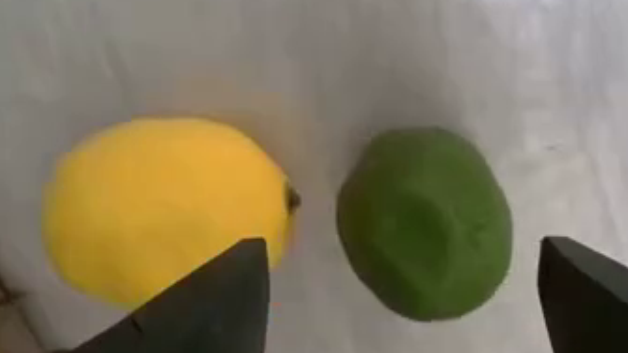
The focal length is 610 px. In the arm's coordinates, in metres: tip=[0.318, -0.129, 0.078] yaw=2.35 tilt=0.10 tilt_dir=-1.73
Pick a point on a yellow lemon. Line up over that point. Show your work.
Yellow lemon: at (164, 205)
Where the gripper would land: (400, 185)
Offset right in the image: about -0.059 m
Offset up in the image: about -0.004 m
Image right, in the arm's axes = (cos(yaw), sin(yaw)) = (cos(2.35), sin(2.35)) = (-0.703, 0.711)
Image up, in the arm's axes = (-sin(yaw), cos(yaw)) = (-0.711, -0.703)
Move = offset right * image right + offset up * image up = -0.059 * (-0.703, 0.711) + (-0.004) * (-0.711, -0.703) = (0.044, -0.039) m
Goal = tip + move = (0.318, -0.129) + (0.044, -0.039) = (0.362, -0.168) m
Distance to move = sqrt(0.044^2 + (-0.039)^2) = 0.059 m
Lined up before moving (within 0.02 m)? 0.059 >= 0.02, so no
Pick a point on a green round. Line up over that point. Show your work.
Green round: at (426, 220)
Where the gripper would land: (400, 185)
Offset right in the image: about 0.006 m
Offset up in the image: about -0.008 m
Image right, in the arm's axes = (cos(yaw), sin(yaw)) = (cos(2.35), sin(2.35)) = (-0.703, 0.711)
Image up, in the arm's axes = (-sin(yaw), cos(yaw)) = (-0.711, -0.703)
Move = offset right * image right + offset up * image up = 0.006 * (-0.703, 0.711) + (-0.008) * (-0.711, -0.703) = (0.001, 0.010) m
Goal = tip + move = (0.318, -0.129) + (0.001, 0.010) = (0.319, -0.119) m
Distance to move = sqrt(0.001^2 + 0.010^2) = 0.010 m
Lined up before moving (within 0.02 m)? 0.010 < 0.02, so yes
